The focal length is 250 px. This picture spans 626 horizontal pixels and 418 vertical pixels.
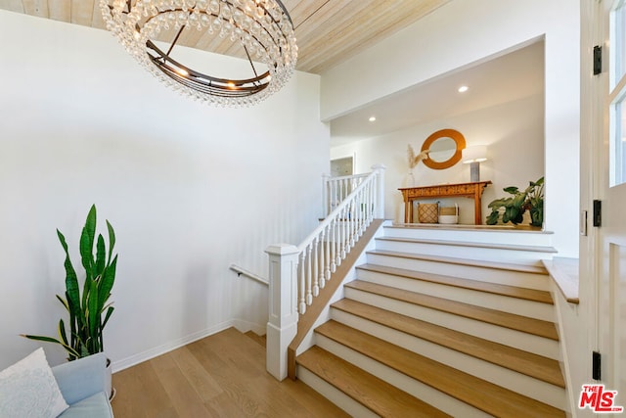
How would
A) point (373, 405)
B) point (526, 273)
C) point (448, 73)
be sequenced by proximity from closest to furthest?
point (373, 405), point (526, 273), point (448, 73)

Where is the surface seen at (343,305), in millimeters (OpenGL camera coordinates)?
(287, -903, -2297)

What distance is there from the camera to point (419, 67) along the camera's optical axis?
9.61 ft

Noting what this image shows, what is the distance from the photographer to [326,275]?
2553mm

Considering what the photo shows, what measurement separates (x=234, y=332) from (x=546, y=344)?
8.89 feet

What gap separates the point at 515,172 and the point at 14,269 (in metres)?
6.27

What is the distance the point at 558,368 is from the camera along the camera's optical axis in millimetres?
1371

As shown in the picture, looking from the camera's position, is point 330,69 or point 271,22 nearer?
point 271,22

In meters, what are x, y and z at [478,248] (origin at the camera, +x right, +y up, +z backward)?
(1.60, -0.38, -2.37)

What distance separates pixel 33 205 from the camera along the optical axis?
192 cm

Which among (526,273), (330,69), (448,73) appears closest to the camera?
(526,273)

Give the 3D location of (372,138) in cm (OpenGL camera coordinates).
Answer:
(149, 177, -619)

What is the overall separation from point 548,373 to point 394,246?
65.1 inches

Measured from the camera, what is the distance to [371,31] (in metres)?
3.02

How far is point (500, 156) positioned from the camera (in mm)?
4379

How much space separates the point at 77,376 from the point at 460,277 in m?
2.78

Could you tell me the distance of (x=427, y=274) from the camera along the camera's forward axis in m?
2.34

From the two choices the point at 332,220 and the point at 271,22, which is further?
the point at 332,220

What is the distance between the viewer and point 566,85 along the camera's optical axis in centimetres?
214

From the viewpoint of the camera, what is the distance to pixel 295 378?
1.94 m

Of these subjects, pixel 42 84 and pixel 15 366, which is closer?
pixel 15 366

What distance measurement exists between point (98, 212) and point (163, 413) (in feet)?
5.52

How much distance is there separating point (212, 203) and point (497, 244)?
299 cm
